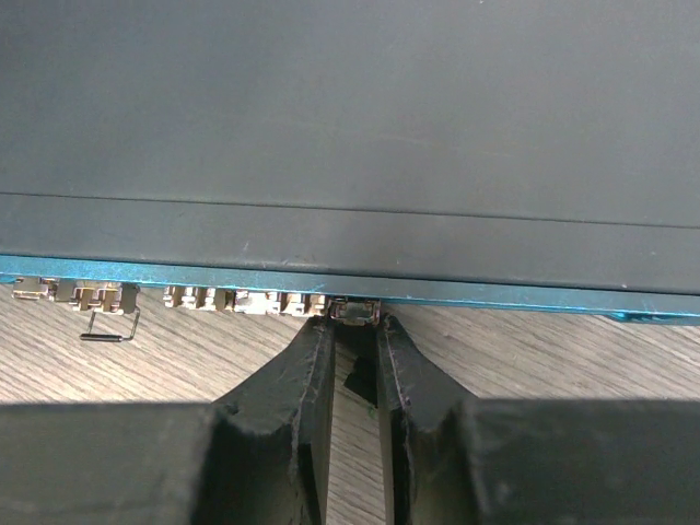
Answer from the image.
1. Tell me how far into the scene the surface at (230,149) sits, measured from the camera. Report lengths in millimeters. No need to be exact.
Around 122 mm.
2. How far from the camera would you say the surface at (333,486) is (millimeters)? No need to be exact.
Around 146 mm.
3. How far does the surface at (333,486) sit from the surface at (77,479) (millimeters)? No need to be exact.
Around 129 mm.
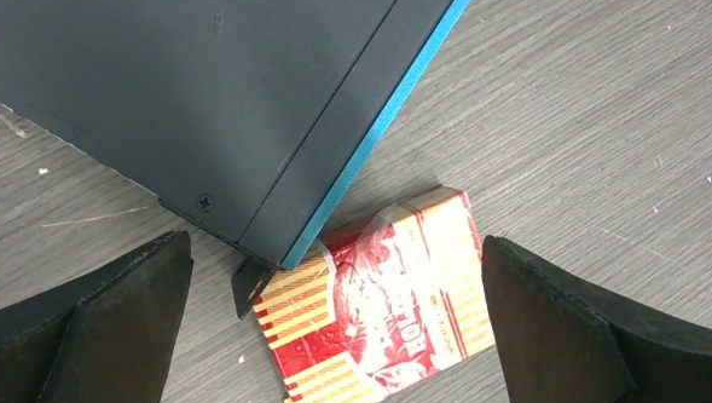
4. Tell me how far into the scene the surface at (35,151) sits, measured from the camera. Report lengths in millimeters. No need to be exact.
Around 176 mm.
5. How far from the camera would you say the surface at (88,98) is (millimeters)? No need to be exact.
Around 140 mm.
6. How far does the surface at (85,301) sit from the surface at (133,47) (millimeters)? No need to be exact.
Around 79 mm.
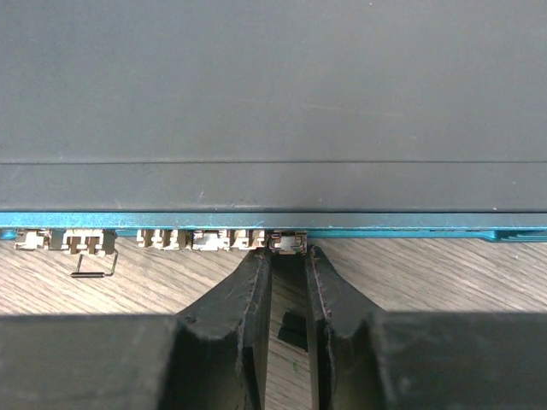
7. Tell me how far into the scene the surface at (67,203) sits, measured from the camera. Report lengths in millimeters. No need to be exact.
Around 116 mm.
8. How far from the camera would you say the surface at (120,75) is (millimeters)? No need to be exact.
Around 124 mm.
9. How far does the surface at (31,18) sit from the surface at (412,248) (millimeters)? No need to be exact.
Around 165 mm.
